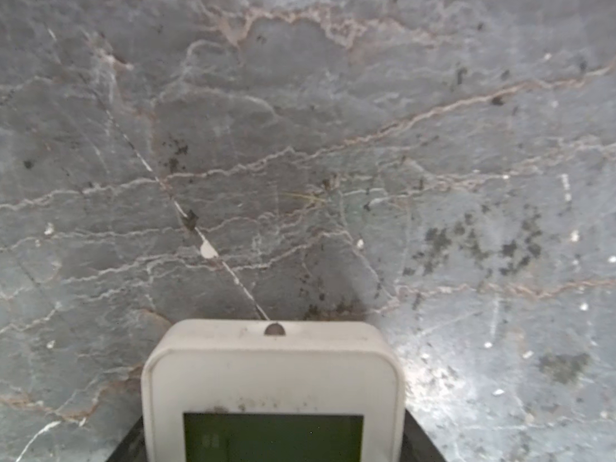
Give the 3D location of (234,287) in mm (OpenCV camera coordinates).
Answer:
(-18, 13, 91)

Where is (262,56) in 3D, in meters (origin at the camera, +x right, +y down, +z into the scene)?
(-0.010, -0.036, 0.080)

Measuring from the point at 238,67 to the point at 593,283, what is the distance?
99 millimetres

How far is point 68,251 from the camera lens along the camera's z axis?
0.085 meters

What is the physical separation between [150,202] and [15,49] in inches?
1.62

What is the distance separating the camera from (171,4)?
0.250ft

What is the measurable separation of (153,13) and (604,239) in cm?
11.6

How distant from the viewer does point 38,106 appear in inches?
3.05

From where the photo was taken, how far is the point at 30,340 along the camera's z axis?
0.290ft

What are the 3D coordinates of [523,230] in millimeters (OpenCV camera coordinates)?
(51, 0, 95)

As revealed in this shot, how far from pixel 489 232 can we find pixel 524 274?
0.046 feet

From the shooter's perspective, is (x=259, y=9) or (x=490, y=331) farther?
(x=490, y=331)

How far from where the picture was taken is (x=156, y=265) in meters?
0.088

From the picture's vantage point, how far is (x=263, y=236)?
8.9 centimetres

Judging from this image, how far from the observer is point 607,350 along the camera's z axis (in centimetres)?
10.4

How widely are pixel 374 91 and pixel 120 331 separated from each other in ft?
0.266

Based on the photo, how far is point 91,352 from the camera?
0.091 meters

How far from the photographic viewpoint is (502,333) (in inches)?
3.94

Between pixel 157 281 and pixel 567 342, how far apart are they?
0.104 metres
